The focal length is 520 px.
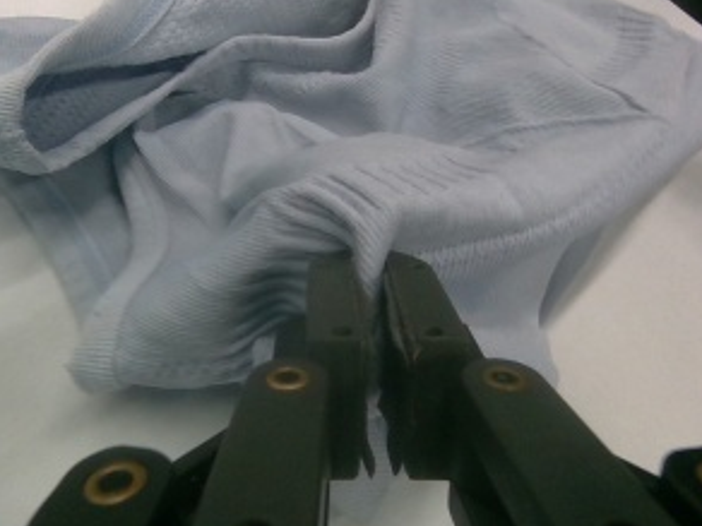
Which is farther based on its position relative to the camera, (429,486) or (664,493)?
(429,486)

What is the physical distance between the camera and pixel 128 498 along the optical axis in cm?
5.4

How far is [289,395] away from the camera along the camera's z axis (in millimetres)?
69

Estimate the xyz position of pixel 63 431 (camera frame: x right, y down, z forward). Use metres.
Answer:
(-0.078, 0.046, 0.136)

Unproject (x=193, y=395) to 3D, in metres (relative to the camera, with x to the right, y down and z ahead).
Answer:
(-0.047, 0.039, 0.153)

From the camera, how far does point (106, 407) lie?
0.471 feet

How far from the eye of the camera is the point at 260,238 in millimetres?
109

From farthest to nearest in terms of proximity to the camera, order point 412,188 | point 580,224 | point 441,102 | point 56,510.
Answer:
point 441,102 → point 580,224 → point 412,188 → point 56,510

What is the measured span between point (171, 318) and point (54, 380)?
5.5 centimetres

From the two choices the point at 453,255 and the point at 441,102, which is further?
the point at 441,102

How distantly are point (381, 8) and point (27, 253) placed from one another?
0.487 feet

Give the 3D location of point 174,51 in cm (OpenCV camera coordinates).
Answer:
(-6.0, -7.2, 17.3)

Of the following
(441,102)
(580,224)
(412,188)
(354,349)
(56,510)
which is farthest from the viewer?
(441,102)

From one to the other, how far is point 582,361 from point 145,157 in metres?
0.185

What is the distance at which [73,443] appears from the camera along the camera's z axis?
136 mm

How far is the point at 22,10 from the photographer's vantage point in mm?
210

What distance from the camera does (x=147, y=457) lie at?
0.196 ft

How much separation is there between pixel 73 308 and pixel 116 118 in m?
0.064

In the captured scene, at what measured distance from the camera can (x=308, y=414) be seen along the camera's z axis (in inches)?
2.57

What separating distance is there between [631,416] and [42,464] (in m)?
0.207

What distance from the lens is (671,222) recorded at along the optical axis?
0.964 ft

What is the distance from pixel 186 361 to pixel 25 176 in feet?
0.315

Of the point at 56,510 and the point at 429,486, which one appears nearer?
the point at 56,510
